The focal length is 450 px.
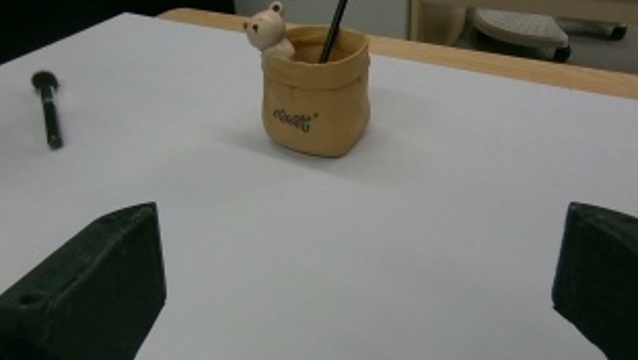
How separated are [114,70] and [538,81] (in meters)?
0.454

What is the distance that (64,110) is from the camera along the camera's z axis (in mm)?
440

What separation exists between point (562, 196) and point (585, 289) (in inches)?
9.05

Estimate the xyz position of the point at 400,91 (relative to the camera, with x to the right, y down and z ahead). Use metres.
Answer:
(0.075, -0.081, 0.415)

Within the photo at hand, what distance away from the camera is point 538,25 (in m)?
1.755

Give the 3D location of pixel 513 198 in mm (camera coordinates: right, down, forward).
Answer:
(127, 12, 292)

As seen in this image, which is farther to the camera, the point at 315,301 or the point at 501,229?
the point at 501,229

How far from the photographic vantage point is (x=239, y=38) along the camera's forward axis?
0.553 meters

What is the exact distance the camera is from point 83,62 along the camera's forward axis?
1.741 ft

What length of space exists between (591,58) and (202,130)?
1800mm

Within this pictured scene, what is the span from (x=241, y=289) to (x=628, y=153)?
0.940ft

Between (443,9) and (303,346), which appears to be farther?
(443,9)

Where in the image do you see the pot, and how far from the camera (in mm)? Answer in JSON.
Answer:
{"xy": [315, 95], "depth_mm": 307}

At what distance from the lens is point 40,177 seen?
350 mm

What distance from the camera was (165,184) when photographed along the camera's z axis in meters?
0.332

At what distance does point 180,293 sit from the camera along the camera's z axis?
250mm

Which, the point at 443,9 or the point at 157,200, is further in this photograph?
the point at 443,9

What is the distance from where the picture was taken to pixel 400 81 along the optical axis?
0.432m
